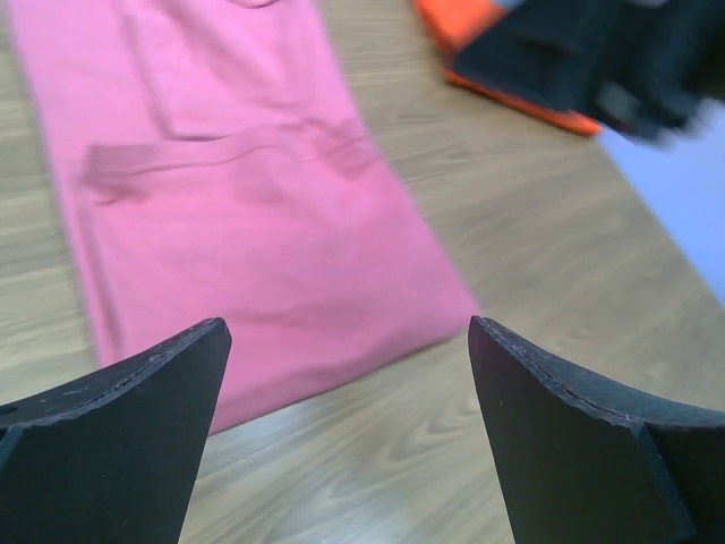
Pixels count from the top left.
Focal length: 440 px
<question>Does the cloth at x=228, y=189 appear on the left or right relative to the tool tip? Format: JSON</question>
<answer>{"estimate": "left"}</answer>
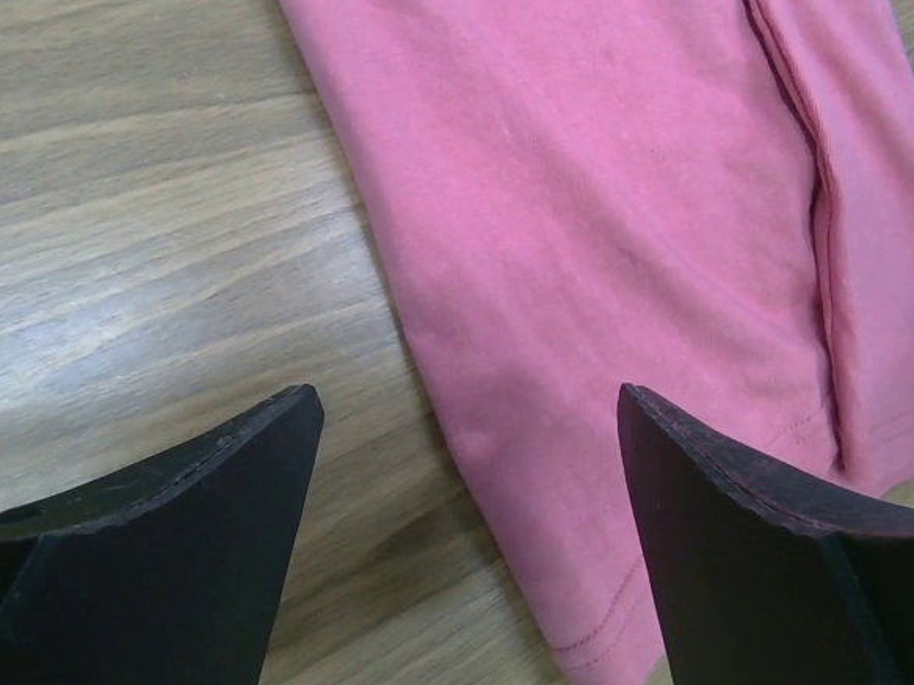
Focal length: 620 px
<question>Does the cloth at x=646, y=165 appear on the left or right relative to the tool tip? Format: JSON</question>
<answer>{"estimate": "right"}</answer>
